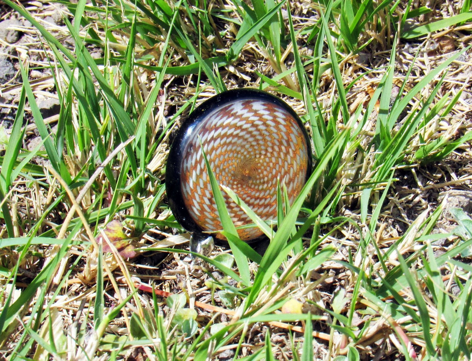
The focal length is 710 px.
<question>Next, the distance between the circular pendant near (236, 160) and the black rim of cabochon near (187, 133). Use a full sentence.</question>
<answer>The 3D distance between the circular pendant near (236, 160) and the black rim of cabochon near (187, 133) comes to 0.5 in.</answer>
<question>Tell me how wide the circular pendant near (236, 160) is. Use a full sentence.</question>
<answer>Measured across, the circular pendant near (236, 160) comes to 1.4 in.</answer>
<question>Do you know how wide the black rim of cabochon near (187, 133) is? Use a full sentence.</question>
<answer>A gripper closing on the black rim of cabochon near (187, 133) needs an opening of about 1.3 in.</answer>
